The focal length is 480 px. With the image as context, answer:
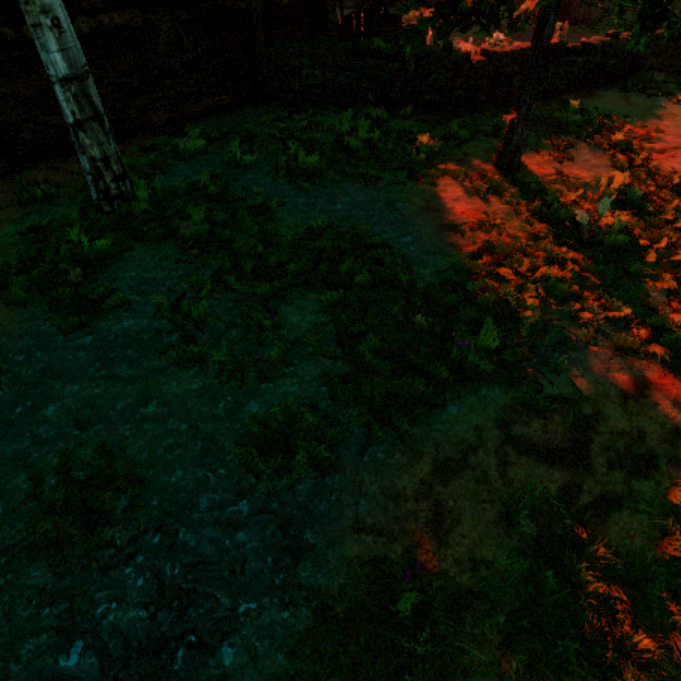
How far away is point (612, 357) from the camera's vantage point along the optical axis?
510 cm

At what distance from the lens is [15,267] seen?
5909 millimetres

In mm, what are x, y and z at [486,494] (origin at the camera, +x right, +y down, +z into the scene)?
(1169, 1216, 4034)

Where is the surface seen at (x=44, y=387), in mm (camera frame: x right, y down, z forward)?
(-2791, 428, 4514)

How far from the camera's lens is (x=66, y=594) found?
331 cm

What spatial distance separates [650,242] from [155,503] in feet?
22.1

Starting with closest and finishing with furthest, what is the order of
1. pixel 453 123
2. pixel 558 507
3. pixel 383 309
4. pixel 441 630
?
pixel 441 630
pixel 558 507
pixel 383 309
pixel 453 123

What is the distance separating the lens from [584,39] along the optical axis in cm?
1032

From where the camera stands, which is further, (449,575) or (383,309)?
(383,309)

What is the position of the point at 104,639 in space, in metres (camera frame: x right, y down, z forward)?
(-1.49, 1.86, 3.17)

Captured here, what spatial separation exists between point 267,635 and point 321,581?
473 mm

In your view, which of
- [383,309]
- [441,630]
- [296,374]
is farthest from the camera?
[383,309]

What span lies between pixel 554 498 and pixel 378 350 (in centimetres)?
199

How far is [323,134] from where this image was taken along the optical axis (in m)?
9.12

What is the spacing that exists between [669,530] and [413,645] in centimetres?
228

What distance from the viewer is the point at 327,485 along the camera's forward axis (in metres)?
3.97

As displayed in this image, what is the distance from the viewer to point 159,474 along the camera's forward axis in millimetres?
3889

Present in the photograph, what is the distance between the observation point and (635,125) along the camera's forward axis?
9.48 m

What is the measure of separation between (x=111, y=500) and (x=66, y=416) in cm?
104

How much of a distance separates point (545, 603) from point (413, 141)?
7600 mm

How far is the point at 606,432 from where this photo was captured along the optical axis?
450 cm

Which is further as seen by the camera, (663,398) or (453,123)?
(453,123)

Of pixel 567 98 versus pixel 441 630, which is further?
pixel 567 98
